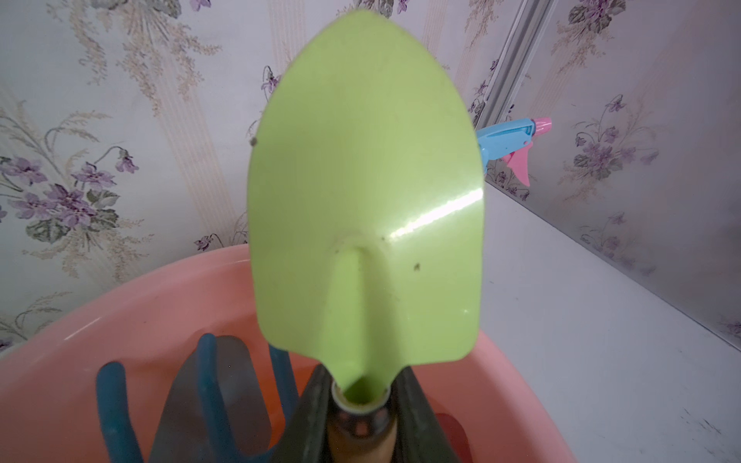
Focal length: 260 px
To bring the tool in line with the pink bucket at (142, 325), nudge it left.
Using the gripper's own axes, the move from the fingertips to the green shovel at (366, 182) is 0 centimeters right, 7 centimeters up and 1 centimeter forward.
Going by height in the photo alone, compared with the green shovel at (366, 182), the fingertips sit lower.
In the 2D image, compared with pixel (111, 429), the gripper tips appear higher.
